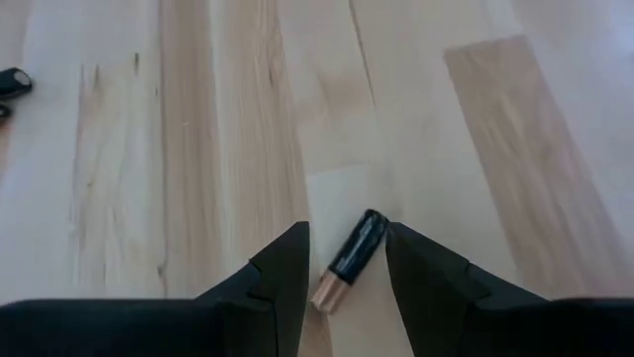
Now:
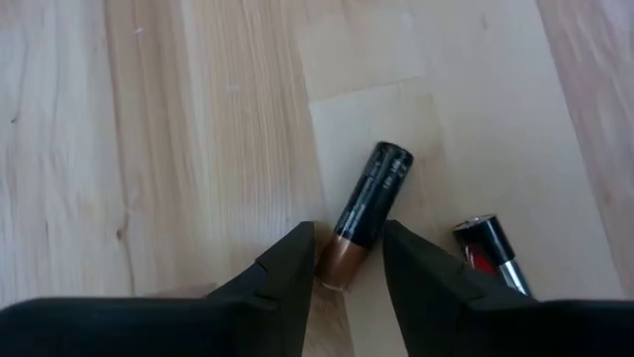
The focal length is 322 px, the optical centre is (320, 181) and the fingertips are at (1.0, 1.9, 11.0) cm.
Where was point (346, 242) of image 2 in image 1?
[336, 277]
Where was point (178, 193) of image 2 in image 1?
[207, 241]
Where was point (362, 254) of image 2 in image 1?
[346, 288]
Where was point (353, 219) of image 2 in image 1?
[342, 263]
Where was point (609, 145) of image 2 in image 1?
[518, 211]
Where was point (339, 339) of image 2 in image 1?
[324, 354]
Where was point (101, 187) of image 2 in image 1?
[149, 235]
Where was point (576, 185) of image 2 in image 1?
[496, 240]
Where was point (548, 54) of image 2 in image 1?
[472, 147]
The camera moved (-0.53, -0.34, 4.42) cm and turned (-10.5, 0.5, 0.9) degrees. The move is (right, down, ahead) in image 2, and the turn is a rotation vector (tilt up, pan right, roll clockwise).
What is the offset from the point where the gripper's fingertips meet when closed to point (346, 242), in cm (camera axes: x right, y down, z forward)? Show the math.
Match in image 1: (336, 277)
Lens distortion: small
With the camera's turn undone = (336, 277) rotated by (10.5, -0.5, -0.9) degrees = (334, 215)
Shift in y = 215 - 242 = -27 px
Pixels from centre = 215 - 181 = 34 px
Depth = (focal length × move down - pixels from centre × move ahead) / shift = (322 × (-0.34) - 34 × 4.42) / (-27) = (-109.48 - 150.28) / (-27) = -259.76 / (-27) = 9.6 cm
Right of the camera = (x - centre x) × depth / focal length = (346 - 320) × 9.6 / 322 = 0.8 cm
Down from the camera = (y - centre y) × depth / focal length = (242 - 181) × 9.6 / 322 = 1.8 cm
From the fingertips = (right, down, depth) - fingertips = (0.8, 1.8, 9.6) - (1.0, 1.9, 11.0) = (-0.2, -0.1, -1.4) cm
Would the fingertips close on that exact spot? yes
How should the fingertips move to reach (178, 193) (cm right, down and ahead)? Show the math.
Match in image 1: (207, 241)
Lens distortion: small
With the camera's turn undone = (207, 241) rotated by (10.5, -0.5, -0.9) degrees = (206, 183)
Shift in x = 206 - 178 = 28 px
Pixels from centre = 206 - 320 = -114 px
Depth = (focal length × move right - pixels from centre × move ahead) / shift = (322 × (-0.53) - (-114) × 4.42) / 28 = (-170.66 - (-503.88)) / 28 = 333.22 / 28 = 11.9 cm
Right of the camera = (x - centre x) × depth / focal length = (178 - 320) × 11.9 / 322 = -5.2 cm
Down from the camera = (y - centre y) × depth / focal length = (193 - 181) × 11.9 / 322 = 0.4 cm
From the fingertips = (right, down, depth) - fingertips = (-5.2, 0.4, 11.9) - (1.0, 1.9, 11.0) = (-6.2, -1.5, 0.9) cm
Would the fingertips close on that exact spot? no
